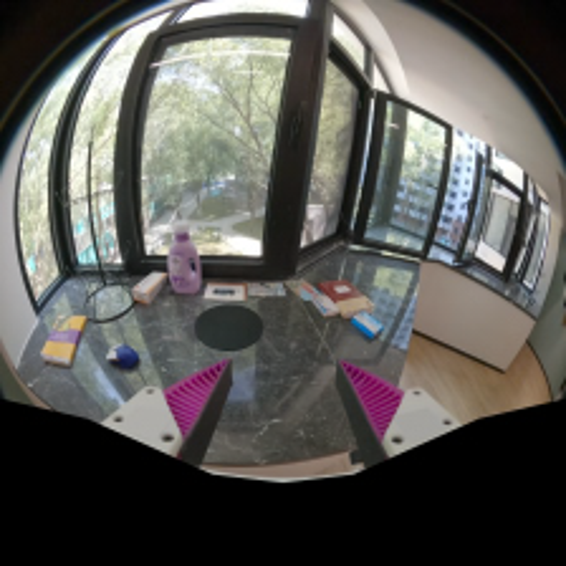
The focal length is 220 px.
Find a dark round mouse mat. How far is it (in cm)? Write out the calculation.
Location: (228, 327)
Endpoints: (195, 327), (261, 327)
Size in the image = 261 - 195 = 66 px
Actual size ≈ 21.2 cm
Depth = focal length * actual size / size in the image = 220 * 21.2 / 66 = 70.7 cm
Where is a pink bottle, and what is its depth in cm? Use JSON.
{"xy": [183, 258], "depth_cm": 72.0}
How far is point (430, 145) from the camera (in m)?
1.027
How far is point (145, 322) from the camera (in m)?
0.622
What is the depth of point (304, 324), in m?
0.733
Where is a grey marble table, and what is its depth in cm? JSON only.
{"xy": [284, 367], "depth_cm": 56.5}
